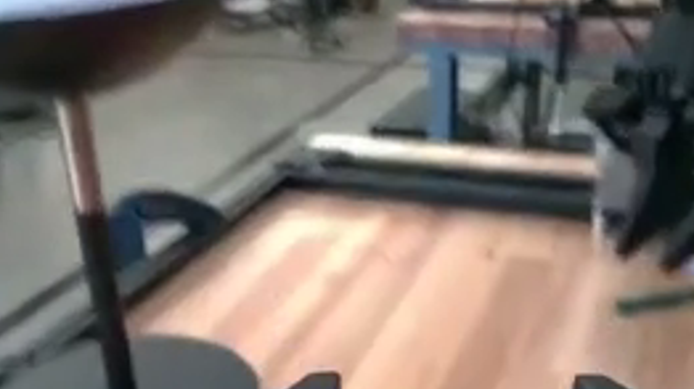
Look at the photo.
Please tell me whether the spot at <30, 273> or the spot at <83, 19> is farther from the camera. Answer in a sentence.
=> When the spot at <30, 273> and the spot at <83, 19> are compared by camera distance, the farther is the spot at <30, 273>.
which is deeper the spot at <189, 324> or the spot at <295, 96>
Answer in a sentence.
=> Of the two, the spot at <189, 324> and the spot at <295, 96>, the farther is the spot at <295, 96>.
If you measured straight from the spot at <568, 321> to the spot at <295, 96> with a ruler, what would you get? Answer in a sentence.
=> The distance from the spot at <568, 321> to the spot at <295, 96> is 4433 mm.
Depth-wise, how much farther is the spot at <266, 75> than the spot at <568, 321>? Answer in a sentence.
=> The spot at <266, 75> is more remote from the camera than the spot at <568, 321> by 4811 mm.
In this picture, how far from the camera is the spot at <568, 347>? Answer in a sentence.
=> From the viewpoint of this photo, the spot at <568, 347> is 579 mm away.
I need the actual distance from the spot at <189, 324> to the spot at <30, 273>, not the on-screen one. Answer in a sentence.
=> In the real scene, the spot at <189, 324> and the spot at <30, 273> are separated by 2527 mm, point to point.
